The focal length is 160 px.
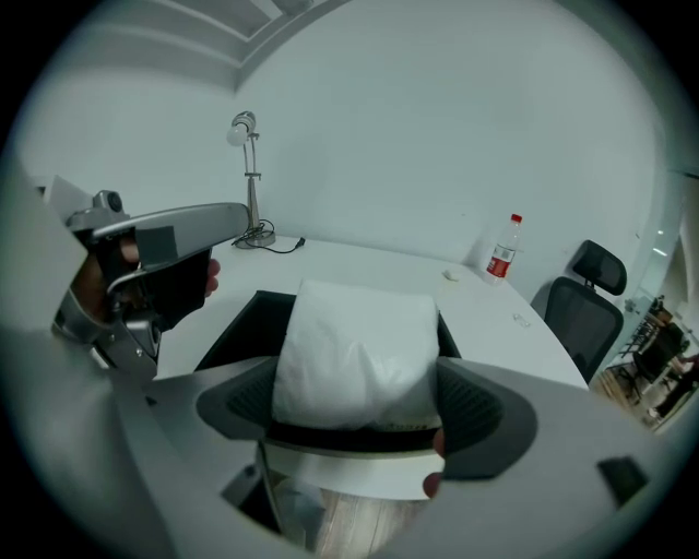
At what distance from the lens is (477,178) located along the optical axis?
1.373ft

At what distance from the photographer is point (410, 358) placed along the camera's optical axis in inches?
2.87

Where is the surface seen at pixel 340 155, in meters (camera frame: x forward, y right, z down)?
(0.489, -0.040, -0.420)

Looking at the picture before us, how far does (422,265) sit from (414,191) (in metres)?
0.252

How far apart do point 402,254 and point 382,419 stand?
569 millimetres

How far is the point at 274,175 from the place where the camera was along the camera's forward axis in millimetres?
556

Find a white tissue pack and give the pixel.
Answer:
(358, 351)

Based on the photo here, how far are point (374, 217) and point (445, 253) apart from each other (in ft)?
0.983

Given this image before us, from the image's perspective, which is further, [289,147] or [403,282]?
[289,147]

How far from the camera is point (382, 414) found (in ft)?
0.200

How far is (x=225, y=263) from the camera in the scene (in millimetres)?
425

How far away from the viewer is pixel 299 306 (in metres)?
0.088

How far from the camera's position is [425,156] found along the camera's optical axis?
43.3 cm

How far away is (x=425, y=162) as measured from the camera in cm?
44.2

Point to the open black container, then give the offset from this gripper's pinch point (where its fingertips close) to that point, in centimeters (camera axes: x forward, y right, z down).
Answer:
(241, 318), offset (2.4, -9.2, -1.6)

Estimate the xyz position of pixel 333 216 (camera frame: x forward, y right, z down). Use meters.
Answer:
(0.591, -0.068, -0.228)

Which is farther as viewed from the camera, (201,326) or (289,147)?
(289,147)

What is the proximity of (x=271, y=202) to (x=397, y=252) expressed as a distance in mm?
550

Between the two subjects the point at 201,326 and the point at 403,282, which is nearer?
the point at 201,326
